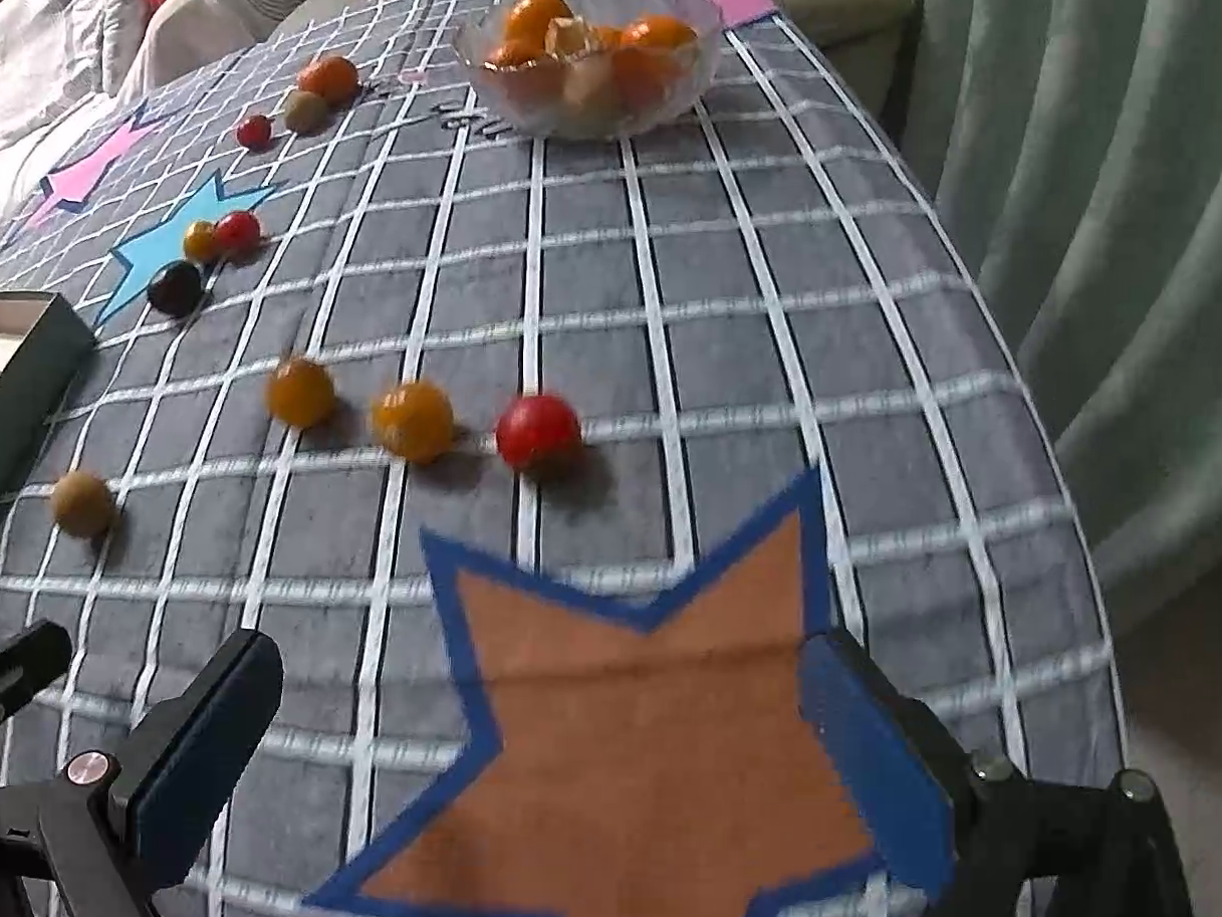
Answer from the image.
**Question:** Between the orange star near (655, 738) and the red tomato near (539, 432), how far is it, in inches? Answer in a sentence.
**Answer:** That's roughly 3.1 inches.

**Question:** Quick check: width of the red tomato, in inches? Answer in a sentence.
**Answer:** I'd say 0.9 inches.

